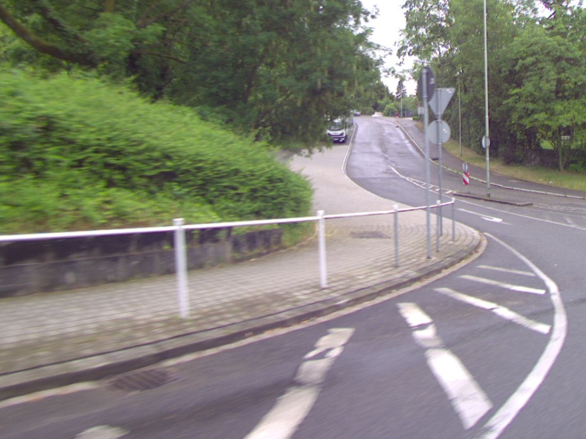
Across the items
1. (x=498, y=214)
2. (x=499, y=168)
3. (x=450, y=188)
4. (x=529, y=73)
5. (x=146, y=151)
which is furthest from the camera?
(x=499, y=168)

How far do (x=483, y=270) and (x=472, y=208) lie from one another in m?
13.2

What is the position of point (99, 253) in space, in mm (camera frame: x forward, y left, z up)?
(7038, 2308, -385)

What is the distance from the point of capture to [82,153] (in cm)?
764

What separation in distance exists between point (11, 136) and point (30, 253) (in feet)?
4.88

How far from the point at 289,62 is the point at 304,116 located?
1352 millimetres

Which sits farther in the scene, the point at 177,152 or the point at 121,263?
the point at 177,152

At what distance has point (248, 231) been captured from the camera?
948 cm

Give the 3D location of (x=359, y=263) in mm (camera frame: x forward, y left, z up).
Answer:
(8791, -1086, -678)

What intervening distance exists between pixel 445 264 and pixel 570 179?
27.6m

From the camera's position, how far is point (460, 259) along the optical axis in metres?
10.00

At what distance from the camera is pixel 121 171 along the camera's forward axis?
27.4 ft

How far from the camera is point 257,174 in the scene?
34.0 feet

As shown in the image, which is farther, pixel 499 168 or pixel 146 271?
pixel 499 168

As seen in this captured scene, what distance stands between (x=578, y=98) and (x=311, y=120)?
2601cm

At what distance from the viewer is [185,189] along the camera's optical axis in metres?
8.94

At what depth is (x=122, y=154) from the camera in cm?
816

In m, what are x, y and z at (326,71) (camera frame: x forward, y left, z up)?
(12.23, -0.76, 3.20)

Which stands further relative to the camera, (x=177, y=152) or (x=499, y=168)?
(x=499, y=168)

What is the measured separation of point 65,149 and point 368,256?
16.3 ft

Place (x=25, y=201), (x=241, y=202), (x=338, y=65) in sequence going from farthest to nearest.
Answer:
(x=338, y=65)
(x=241, y=202)
(x=25, y=201)

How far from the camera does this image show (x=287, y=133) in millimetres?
14165

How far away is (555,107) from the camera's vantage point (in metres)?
32.4
